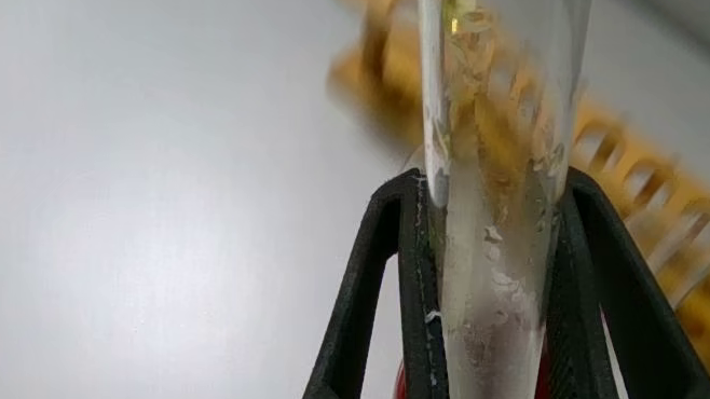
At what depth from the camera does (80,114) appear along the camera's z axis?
41.7cm

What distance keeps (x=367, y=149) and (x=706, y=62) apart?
256 millimetres

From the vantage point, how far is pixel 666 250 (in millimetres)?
300

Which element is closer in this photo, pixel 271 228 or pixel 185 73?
pixel 271 228

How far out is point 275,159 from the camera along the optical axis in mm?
409

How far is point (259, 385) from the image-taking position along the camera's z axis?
0.34 metres

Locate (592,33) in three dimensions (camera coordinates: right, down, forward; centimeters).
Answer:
(16.8, -11.6, 48.2)

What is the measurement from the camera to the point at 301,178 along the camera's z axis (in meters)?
0.40

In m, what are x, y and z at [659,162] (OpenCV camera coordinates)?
(0.142, -0.017, 0.314)

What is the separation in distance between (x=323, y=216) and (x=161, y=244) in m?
0.09

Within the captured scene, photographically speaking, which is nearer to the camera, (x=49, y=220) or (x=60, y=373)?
(x=60, y=373)

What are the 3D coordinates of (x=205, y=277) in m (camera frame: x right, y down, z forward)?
(-0.075, 0.040, 0.368)

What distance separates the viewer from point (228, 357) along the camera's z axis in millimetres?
346

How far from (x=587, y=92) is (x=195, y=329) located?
285mm

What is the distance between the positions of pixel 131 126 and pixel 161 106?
0.070 feet

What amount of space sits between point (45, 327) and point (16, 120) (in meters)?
0.13

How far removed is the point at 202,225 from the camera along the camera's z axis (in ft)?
1.26

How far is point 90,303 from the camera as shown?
1.169 feet

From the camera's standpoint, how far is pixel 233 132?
418 mm

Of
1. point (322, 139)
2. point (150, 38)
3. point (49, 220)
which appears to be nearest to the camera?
point (49, 220)

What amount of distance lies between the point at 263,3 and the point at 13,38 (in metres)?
0.15

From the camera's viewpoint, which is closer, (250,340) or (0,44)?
(250,340)

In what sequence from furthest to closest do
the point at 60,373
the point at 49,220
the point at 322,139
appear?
the point at 322,139, the point at 49,220, the point at 60,373
